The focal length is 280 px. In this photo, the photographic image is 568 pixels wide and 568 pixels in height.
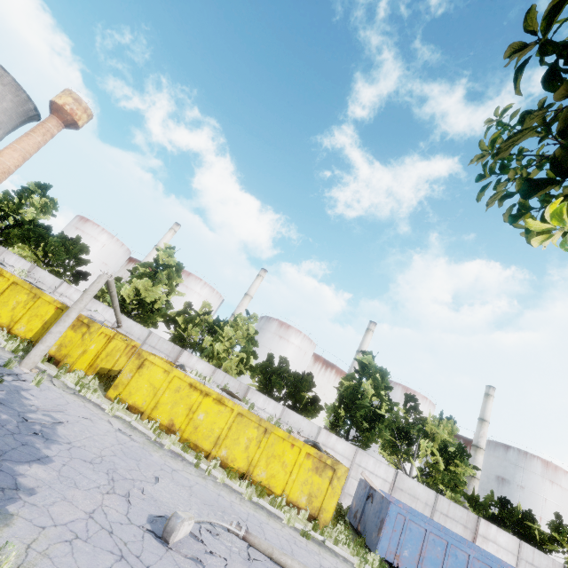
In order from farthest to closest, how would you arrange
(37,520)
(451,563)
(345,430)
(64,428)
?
1. (345,430)
2. (451,563)
3. (64,428)
4. (37,520)

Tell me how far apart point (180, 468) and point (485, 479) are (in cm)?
6361

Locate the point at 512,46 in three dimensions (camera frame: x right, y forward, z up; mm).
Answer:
(1259, 1564, 1308)

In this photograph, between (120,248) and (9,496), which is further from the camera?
(120,248)

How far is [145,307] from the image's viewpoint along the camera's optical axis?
24.7 metres

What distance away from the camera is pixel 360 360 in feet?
82.5

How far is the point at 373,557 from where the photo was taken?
11.8 metres

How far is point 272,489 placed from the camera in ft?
41.4

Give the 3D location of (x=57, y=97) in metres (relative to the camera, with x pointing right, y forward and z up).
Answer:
(-53.69, 67.25, 44.24)

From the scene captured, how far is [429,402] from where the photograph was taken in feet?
166

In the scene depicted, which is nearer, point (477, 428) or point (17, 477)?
point (17, 477)

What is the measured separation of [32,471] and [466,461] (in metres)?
28.1

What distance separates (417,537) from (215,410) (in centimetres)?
1060

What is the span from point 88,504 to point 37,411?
4.34 meters

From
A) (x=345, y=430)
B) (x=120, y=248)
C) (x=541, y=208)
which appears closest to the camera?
(x=541, y=208)

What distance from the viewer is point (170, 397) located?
13.8m

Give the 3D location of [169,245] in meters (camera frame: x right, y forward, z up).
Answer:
(-11.12, 27.69, 3.76)

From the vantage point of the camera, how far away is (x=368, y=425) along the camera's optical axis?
22.6m

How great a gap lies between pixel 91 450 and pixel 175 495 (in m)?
2.66

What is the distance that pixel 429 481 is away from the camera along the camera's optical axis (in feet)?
70.4

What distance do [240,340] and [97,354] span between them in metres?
10.8

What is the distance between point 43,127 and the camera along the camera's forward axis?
6631 centimetres

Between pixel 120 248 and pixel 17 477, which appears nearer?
pixel 17 477
